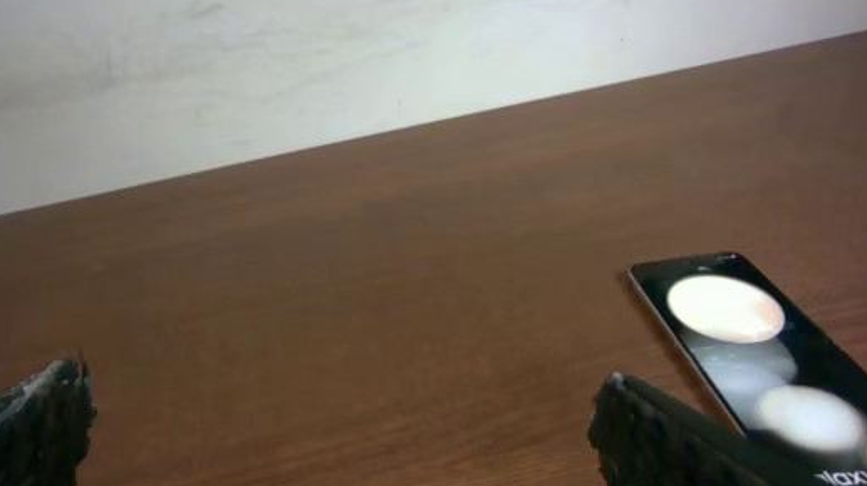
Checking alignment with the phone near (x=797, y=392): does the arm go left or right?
right
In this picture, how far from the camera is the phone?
0.26 m
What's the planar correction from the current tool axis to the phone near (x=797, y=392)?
right 0.21 m, down 0.12 m
